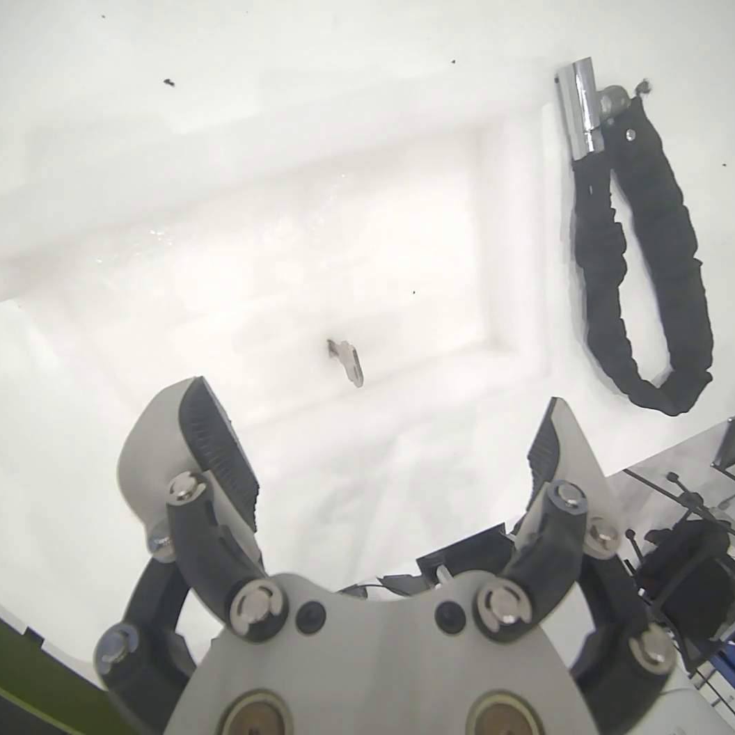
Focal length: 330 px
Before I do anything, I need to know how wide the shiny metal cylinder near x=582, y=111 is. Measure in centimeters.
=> 2.1
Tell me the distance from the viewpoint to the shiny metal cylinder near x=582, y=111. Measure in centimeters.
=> 17.7
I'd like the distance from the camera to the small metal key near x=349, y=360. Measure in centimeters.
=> 19.4
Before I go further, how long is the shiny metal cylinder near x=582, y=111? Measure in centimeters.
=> 4.8
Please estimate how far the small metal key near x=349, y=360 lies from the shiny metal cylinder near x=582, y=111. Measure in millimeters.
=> 193
